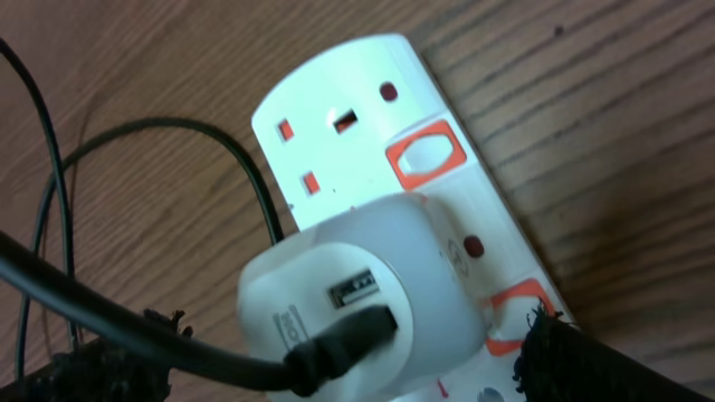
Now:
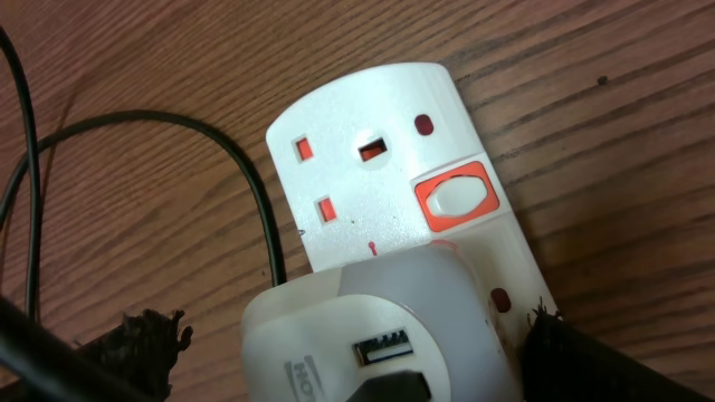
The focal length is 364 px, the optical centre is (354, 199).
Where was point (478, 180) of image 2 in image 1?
[444, 137]
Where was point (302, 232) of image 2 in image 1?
[291, 207]
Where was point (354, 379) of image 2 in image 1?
[331, 319]
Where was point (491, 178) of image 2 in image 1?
[456, 133]
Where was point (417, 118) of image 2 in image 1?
[381, 87]
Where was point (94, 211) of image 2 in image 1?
[116, 217]
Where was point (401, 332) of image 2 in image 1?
[369, 272]
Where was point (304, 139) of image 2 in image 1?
[285, 121]
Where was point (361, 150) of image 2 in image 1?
[335, 124]
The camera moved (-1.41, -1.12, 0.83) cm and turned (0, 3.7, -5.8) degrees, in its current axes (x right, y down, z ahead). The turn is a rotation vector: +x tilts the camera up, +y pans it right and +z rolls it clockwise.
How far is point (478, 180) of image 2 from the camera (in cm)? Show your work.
Same point in image 1: (444, 137)
Lens distortion: small
Corrected for the turn = (444, 137) rotated by (0, -3.7, 5.8) degrees = (425, 146)
Shift in x = 425 - 478 = -53 px
Pixels from centre = 425 - 354 = 71 px
Depth = (focal length * move right - pixels from centre * move ahead) / shift = (364 * (-1.41) - 71 * 0.83) / (-53) = (-513.24 - 58.93) / (-53) = -572.17 / (-53) = 10.8 cm
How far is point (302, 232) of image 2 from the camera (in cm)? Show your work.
Same point in image 1: (291, 207)
Lens distortion: small
Corrected for the turn = (291, 207) rotated by (0, -3.7, 5.8) degrees = (266, 199)
Shift in x = 266 - 302 = -36 px
Pixels from centre = 266 - 354 = -88 px
Depth = (focal length * move right - pixels from centre * move ahead) / shift = (364 * (-1.41) - (-88) * 0.83) / (-36) = (-513.24 - (-73.04)) / (-36) = -440.2 / (-36) = 12.2 cm
